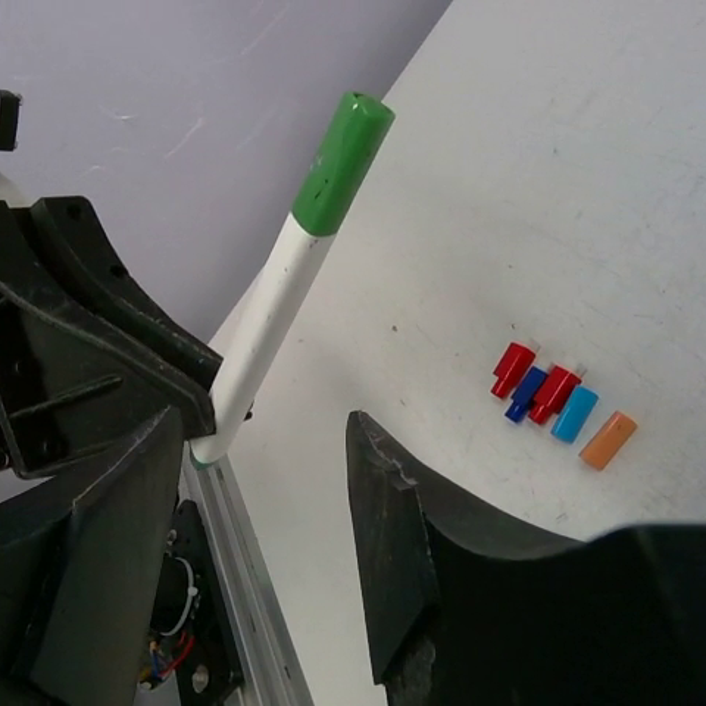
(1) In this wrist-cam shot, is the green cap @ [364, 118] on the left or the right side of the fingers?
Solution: Right
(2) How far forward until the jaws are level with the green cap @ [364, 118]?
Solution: Around 1.3 in
